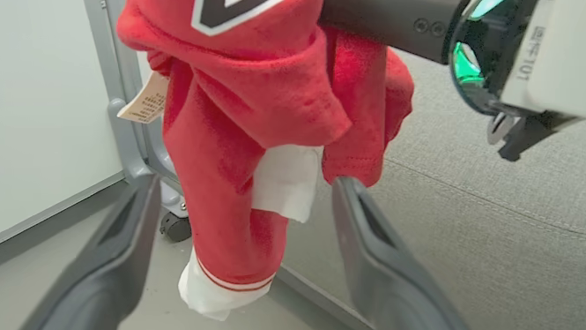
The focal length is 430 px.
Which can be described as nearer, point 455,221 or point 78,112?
point 455,221

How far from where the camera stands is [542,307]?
1.354 ft

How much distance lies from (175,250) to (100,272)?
75.9 centimetres

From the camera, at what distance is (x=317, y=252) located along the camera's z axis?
0.557 m

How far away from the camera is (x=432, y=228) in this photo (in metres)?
0.449

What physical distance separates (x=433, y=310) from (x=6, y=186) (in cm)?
80.5

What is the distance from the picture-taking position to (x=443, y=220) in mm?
443

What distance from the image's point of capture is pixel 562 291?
0.404m

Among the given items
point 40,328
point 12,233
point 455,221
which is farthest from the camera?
point 12,233

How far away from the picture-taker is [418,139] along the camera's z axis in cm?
48.1

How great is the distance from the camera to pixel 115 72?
78.7 centimetres

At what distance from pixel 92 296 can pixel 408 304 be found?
0.054 meters

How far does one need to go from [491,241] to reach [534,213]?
1.72 inches

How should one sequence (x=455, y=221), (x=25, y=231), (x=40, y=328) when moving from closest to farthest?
(x=40, y=328) → (x=455, y=221) → (x=25, y=231)

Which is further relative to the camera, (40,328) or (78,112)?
(78,112)

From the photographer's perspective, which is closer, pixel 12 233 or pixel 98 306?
pixel 98 306

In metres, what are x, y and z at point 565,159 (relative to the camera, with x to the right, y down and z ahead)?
(0.257, -0.006, 0.445)

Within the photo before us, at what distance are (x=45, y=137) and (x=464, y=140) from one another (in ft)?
2.166

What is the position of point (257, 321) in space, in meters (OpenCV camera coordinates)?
(-0.055, 0.247, 0.682)

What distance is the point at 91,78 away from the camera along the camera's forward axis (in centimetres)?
75.0

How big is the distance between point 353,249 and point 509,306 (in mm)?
399

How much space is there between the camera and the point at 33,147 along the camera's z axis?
27.77 inches

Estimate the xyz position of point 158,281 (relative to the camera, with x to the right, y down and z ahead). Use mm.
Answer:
(-234, 204, 731)
